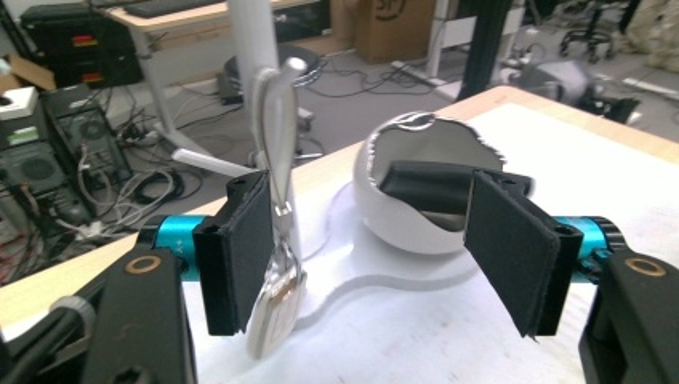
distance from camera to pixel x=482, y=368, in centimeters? 25.5 centimeters
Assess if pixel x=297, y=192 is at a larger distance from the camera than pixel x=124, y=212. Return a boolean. false
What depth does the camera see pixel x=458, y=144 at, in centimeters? 33.7 centimeters
